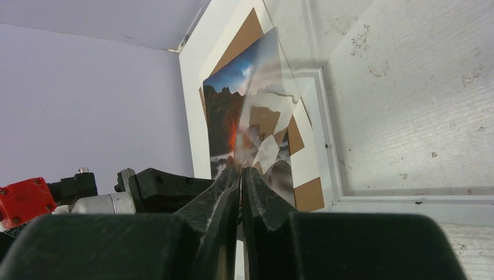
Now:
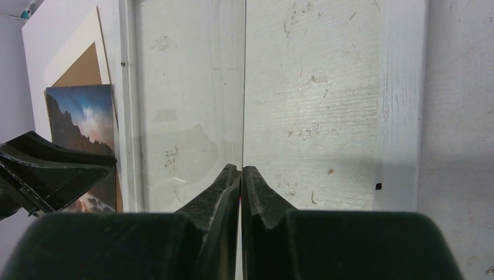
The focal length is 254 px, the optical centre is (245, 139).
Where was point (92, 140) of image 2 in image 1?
[254, 93]
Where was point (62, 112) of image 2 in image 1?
[219, 91]
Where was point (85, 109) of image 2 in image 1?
[245, 70]
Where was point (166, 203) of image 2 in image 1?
[360, 90]
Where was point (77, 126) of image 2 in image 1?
[236, 92]
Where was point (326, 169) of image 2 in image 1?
out of view
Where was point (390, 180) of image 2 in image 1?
out of view
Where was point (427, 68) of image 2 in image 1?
out of view
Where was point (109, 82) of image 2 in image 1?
[272, 27]
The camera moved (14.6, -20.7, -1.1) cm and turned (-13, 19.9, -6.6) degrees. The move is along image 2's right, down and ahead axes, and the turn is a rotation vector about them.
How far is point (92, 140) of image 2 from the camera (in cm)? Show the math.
Match in image 1: (254, 93)
Lens distortion: small
Corrected for the turn = (254, 93) rotated by (13, -19.9, 6.6) degrees = (170, 21)
Disparity in y = 21 − 140 = -119 px
Pixels from centre = 21 − 139 = -118 px
Depth = (focal length × move down − pixels from centre × move ahead) ÷ disparity = (254 × (-20.7) − (-118) × (-1.1)) ÷ (-119) = (-5257.8 − 129.8) ÷ (-119) = -5387.6 ÷ (-119) = 45.3 cm
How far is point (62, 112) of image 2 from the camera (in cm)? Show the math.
Match in image 1: (219, 91)
Lens distortion: small
Corrected for the turn = (219, 91) rotated by (13, -19.9, 6.6) degrees = (127, 9)
Disparity in y = 9 − 112 = -103 px
Pixels from centre = 9 − 139 = -130 px
Depth = (focal length × move down − pixels from centre × move ahead) ÷ disparity = (254 × (-20.7) − (-130) × (-1.1)) ÷ (-103) = (-5257.8 − 143) ÷ (-103) = -5400.8 ÷ (-103) = 52.4 cm
